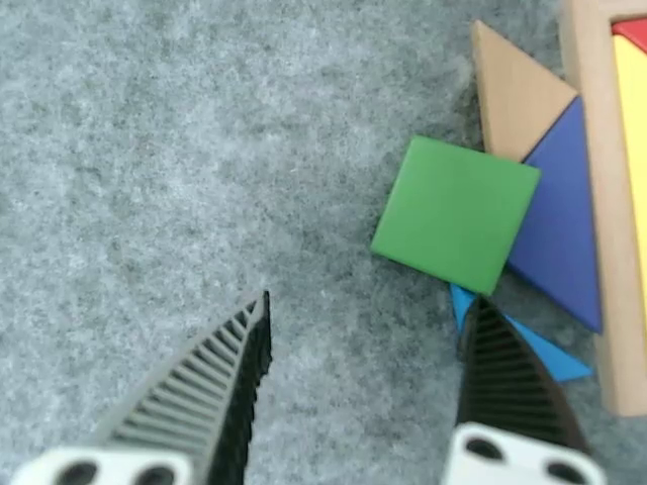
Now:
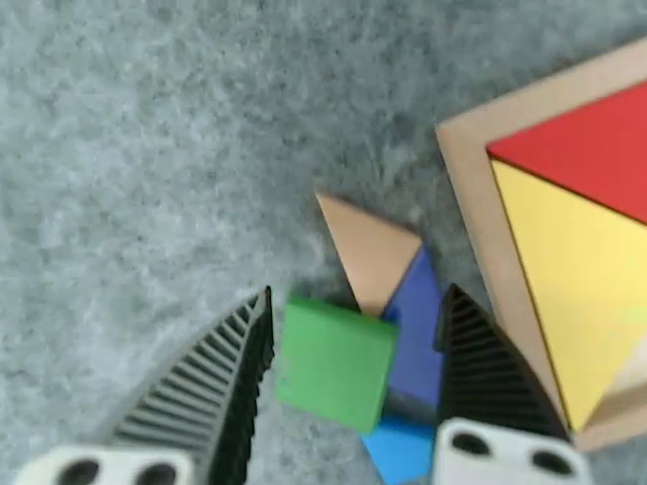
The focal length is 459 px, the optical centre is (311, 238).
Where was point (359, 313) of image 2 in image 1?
[493, 157]
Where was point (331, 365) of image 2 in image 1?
[456, 205]
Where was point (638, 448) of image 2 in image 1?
out of view
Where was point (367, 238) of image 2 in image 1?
[518, 78]
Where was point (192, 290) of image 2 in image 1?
[305, 118]
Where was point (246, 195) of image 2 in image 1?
[393, 18]
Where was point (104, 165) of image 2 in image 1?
out of view
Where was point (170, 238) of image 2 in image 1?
[299, 53]
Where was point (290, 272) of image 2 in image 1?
[418, 115]
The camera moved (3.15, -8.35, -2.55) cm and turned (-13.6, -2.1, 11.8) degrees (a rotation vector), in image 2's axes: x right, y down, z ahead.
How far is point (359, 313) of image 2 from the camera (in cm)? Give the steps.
In image 1: (493, 157)
Lens distortion: small
Corrected for the turn = (493, 157) rotated by (13.6, 2.1, -11.8) degrees = (495, -7)
Disparity in y = -7 - 313 = -320 px
Pixels from centre = -7 - 238 = -245 px
Depth = (focal length * move down - pixels from centre * move ahead) / disparity = (459 * (-8.35) - (-245) * (-2.55)) / (-320) = (-3832.65 - 624.75) / (-320) = -4457.4 / (-320) = 13.9 cm
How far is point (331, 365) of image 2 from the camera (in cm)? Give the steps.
In image 1: (456, 205)
Lens distortion: small
Corrected for the turn = (456, 205) rotated by (13.6, 2.1, -11.8) degrees = (461, 57)
Disparity in y = 57 - 365 = -308 px
Pixels from centre = 57 - 238 = -181 px
Depth = (focal length * move down - pixels from centre * move ahead) / disparity = (459 * (-8.35) - (-181) * (-2.55)) / (-308) = (-3832.65 - 461.55) / (-308) = -4294.2 / (-308) = 13.9 cm
